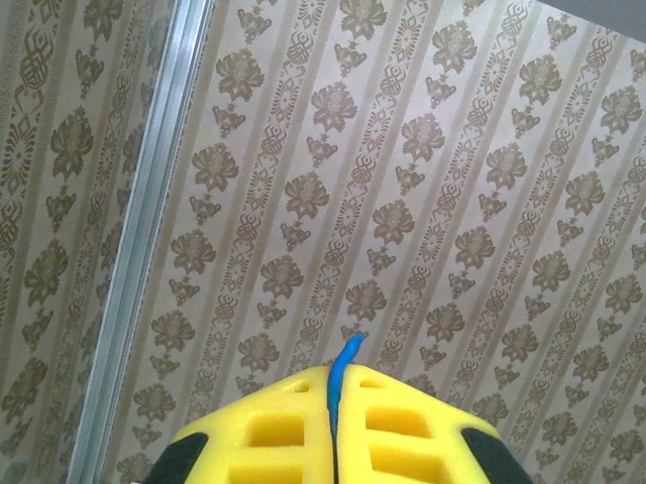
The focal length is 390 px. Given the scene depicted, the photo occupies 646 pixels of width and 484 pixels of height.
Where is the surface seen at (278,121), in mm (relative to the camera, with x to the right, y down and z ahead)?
(-71, -177, 574)

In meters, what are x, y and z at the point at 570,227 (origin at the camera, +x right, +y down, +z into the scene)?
(0.399, -0.025, 0.636)

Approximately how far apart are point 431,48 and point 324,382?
0.60 metres

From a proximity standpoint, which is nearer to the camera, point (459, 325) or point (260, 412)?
point (260, 412)

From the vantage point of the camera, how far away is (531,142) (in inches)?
23.78

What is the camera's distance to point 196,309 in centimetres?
62.5

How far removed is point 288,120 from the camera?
575 millimetres

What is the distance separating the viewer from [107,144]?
0.44 meters

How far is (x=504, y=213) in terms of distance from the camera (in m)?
0.62

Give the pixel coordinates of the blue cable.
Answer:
(349,353)

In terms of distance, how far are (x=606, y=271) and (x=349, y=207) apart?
450 millimetres

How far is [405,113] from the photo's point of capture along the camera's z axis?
58.4 centimetres

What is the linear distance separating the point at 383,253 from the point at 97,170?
407 millimetres

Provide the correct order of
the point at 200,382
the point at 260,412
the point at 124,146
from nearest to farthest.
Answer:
the point at 260,412
the point at 124,146
the point at 200,382

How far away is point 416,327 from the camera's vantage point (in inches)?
25.81

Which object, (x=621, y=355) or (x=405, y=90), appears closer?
(x=405, y=90)

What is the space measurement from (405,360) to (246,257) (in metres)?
0.32

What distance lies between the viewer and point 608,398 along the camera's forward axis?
2.318ft
